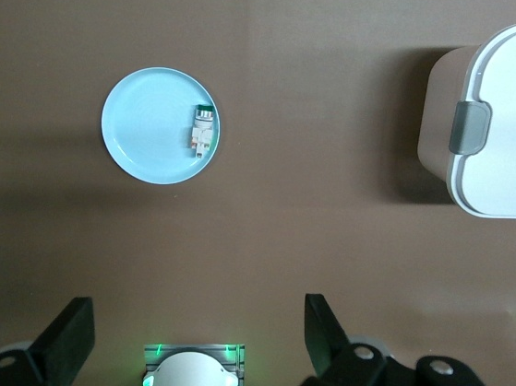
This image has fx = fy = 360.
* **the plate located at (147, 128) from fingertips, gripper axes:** 113 millimetres left, 91 millimetres up, 420 millimetres forward
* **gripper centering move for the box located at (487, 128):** 326 millimetres right, 87 millimetres up
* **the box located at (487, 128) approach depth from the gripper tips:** 269 millimetres
